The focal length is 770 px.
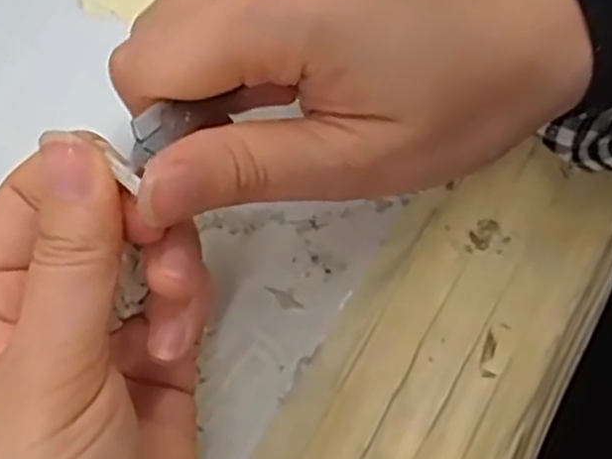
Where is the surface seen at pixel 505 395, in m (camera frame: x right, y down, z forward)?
(0.058, 0.049, 0.247)

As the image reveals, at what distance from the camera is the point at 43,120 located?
254 millimetres

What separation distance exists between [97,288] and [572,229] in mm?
162

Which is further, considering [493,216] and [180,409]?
[493,216]

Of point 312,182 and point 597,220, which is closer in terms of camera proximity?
point 312,182

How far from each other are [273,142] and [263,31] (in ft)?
0.085

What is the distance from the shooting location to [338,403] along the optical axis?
239 millimetres

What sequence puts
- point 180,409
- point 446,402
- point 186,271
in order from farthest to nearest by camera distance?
point 446,402
point 180,409
point 186,271

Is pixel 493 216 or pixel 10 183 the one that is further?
pixel 493 216

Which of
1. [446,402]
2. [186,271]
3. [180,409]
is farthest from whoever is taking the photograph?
[446,402]

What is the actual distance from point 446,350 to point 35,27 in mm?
176

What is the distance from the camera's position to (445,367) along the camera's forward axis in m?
0.246

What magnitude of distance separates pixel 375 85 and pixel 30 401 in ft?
0.335

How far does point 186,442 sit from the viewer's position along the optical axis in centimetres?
20.0

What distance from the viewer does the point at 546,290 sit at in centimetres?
25.6

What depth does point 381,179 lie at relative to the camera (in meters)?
0.191

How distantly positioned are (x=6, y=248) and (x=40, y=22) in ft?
0.367

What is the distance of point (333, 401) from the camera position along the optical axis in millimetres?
239

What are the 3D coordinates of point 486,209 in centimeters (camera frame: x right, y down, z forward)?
(5.8, -0.7, 26.2)

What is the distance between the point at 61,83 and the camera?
0.848ft

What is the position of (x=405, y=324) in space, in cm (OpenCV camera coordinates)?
(3.0, 2.9, 24.8)

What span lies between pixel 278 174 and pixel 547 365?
0.118 metres

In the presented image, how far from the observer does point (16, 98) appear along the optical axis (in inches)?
10.06
